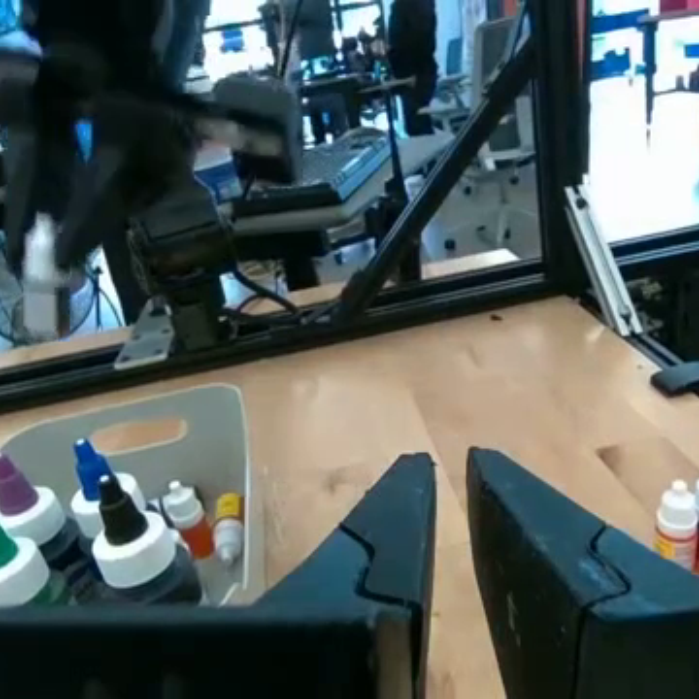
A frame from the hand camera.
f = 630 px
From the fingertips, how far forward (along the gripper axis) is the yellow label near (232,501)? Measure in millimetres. 219
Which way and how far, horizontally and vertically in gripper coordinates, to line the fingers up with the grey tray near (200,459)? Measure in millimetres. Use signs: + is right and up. -126, -138
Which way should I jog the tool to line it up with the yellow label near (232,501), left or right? left
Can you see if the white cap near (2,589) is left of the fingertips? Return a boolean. true
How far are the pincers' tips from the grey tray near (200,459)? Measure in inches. 12.2
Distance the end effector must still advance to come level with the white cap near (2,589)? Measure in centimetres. 8.5
